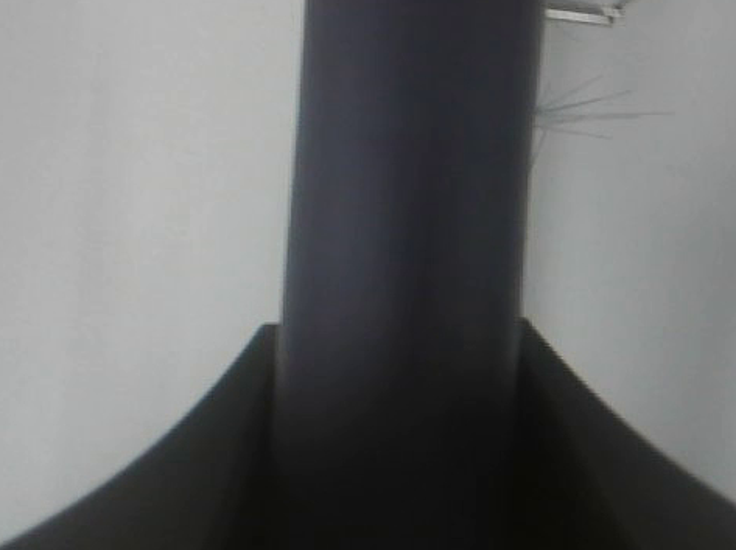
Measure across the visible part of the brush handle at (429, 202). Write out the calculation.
True size ≈ 3.0 cm
Opposite edges: (292, 192), (525, 210)
Size in pixels = √((525 − 292)² + (210 − 192)²) = 234 px
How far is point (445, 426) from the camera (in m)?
0.090
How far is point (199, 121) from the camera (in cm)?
28.7
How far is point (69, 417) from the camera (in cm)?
28.2
